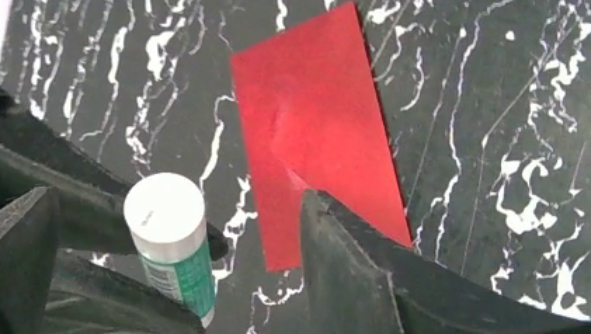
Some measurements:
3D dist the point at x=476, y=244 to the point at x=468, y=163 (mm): 46
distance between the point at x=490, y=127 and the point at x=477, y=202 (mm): 44
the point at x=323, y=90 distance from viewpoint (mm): 421
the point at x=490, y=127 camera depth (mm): 363
